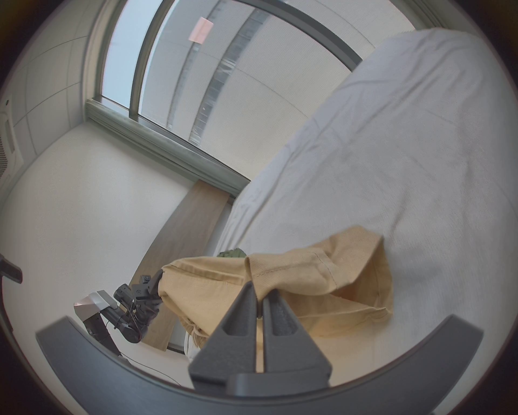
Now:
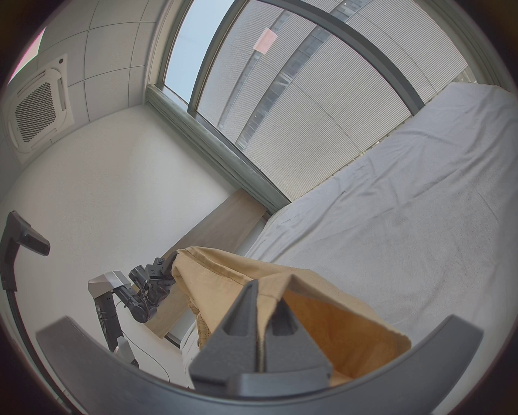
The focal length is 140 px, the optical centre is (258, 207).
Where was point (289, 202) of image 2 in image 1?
[249, 181]
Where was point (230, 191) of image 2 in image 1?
[189, 185]
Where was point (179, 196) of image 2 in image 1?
[138, 204]
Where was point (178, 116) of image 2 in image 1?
[121, 124]
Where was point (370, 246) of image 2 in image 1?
[322, 188]
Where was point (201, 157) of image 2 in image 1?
[153, 160]
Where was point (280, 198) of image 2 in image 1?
[239, 180]
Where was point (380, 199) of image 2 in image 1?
[324, 146]
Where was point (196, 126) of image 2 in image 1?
[140, 129]
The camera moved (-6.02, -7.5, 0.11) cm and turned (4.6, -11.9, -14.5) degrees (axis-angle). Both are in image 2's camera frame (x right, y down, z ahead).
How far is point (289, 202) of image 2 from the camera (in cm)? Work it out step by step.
Match in image 1: (249, 181)
Lens distortion: small
With the camera's turn undone = (249, 181) rotated by (-4.6, 11.9, 14.5) degrees = (283, 194)
Parallax in y = 194 - 202 = -8 px, too small to triangulate
Depth by eye ≈ 143.4 cm
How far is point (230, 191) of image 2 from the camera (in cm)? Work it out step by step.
Match in image 1: (189, 185)
Lens distortion: too large to triangulate
Depth by eye ≈ 157.6 cm
